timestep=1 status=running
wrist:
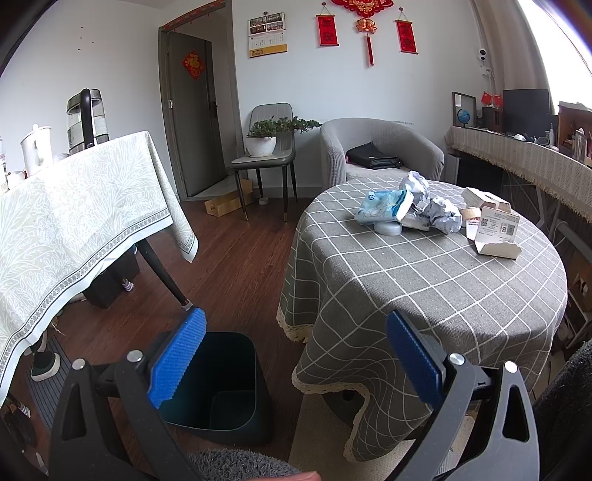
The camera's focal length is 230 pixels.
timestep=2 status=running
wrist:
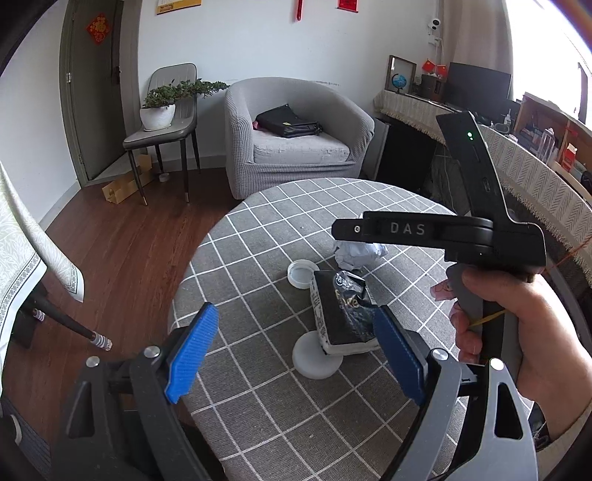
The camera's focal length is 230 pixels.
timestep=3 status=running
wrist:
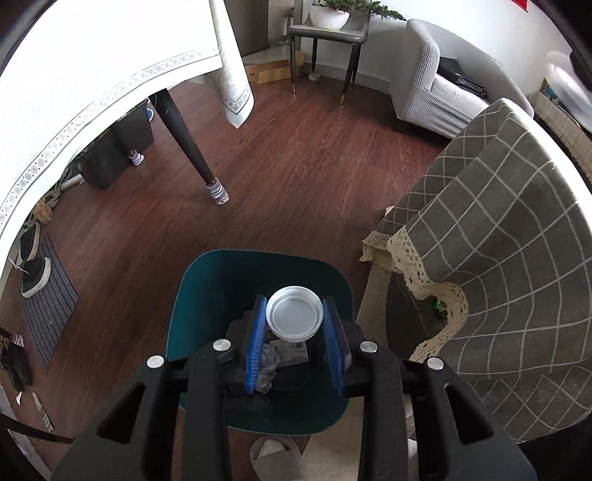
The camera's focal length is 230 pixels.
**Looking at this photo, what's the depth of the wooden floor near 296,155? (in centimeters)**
82.4

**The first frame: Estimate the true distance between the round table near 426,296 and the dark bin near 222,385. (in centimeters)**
62.9

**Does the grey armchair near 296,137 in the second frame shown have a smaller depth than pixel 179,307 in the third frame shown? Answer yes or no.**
no

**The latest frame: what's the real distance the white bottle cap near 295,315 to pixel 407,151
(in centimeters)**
105.2

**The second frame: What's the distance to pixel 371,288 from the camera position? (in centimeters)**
22.1

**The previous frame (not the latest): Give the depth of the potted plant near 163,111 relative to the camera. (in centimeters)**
94.6

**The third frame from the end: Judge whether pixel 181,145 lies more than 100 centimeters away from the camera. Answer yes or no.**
yes

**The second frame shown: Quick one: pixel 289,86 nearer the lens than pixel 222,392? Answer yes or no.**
no

